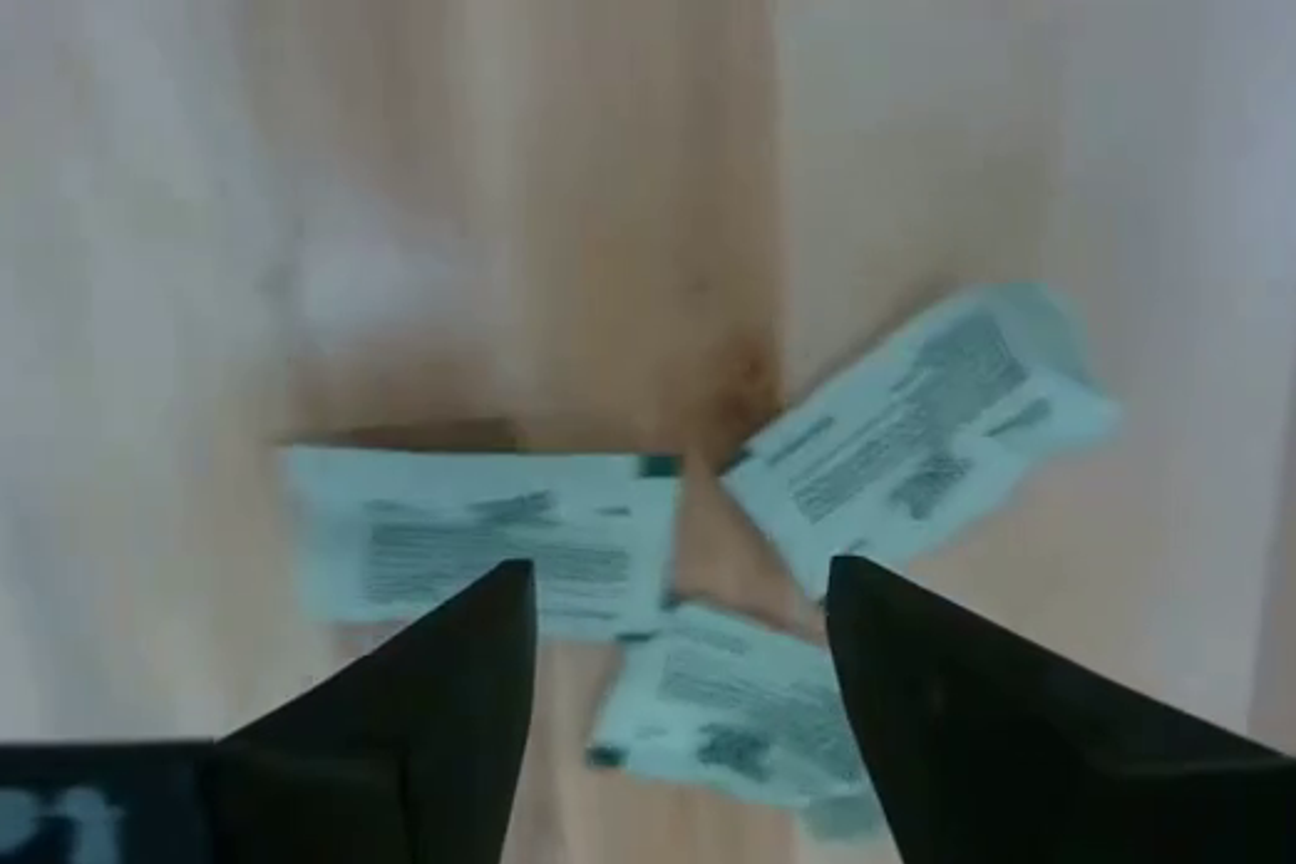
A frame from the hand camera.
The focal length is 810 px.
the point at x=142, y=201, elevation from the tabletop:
0.0cm
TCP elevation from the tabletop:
2.3cm
